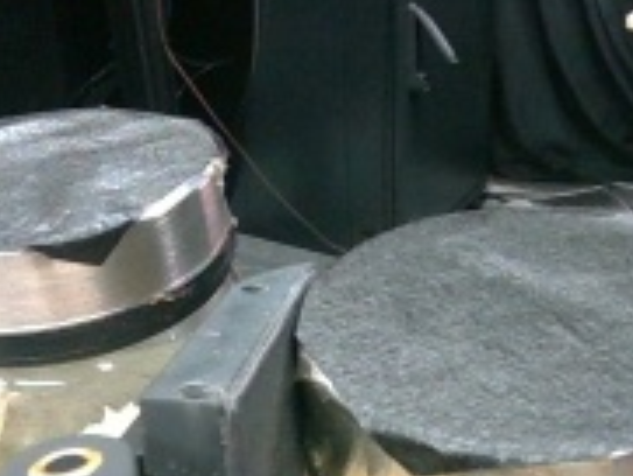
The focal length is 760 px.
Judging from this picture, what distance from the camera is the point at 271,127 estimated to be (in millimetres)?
1833

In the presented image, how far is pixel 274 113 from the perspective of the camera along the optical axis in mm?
1813

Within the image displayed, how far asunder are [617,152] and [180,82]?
1.252 m

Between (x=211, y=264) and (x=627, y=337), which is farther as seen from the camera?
(x=211, y=264)

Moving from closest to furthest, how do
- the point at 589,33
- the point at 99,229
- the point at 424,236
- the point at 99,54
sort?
the point at 424,236 → the point at 99,229 → the point at 99,54 → the point at 589,33

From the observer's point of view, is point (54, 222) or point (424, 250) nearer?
point (424, 250)

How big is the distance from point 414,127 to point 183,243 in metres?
1.694

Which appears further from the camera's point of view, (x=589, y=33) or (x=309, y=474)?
(x=589, y=33)

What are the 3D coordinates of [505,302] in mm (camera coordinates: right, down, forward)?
(19, 6, 74)

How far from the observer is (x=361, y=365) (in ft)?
0.226

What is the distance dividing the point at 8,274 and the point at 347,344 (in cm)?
6.1

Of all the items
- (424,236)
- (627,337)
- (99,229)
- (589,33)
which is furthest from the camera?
(589,33)

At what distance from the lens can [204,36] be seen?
177.2 centimetres

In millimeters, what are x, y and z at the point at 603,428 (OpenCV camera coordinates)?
(23, 15, 57)

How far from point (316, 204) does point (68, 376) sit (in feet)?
5.737

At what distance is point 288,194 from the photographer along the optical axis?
188.8cm

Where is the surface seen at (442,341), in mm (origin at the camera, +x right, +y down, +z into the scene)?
(12, 10, 70)

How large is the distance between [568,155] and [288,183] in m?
0.908

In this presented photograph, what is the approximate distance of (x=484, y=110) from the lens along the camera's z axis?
218.7cm

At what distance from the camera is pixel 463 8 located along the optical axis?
6.192 ft

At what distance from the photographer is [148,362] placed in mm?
125

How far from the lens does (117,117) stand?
15.2cm

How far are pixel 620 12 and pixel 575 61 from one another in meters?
0.178
